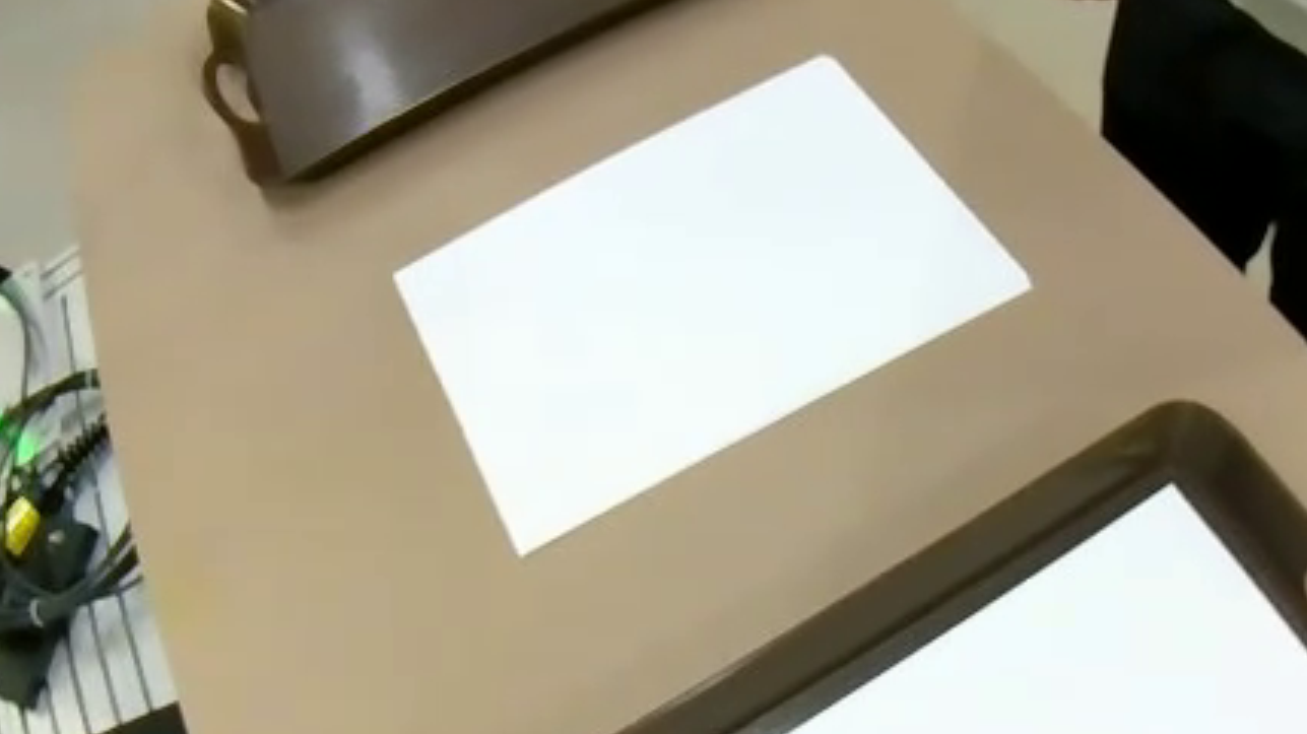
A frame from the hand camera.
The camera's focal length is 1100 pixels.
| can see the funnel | No. |
| distance from camera to the sheet at pixel (708, 284) | 58 cm. |
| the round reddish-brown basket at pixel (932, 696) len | Round reddish-brown basket not visible. |
